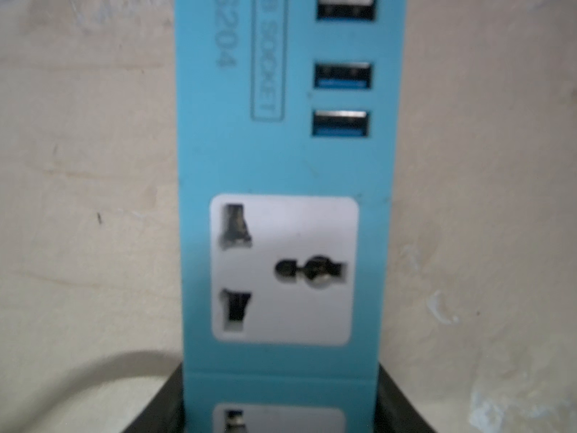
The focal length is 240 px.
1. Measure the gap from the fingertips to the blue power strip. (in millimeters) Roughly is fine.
90 mm away.
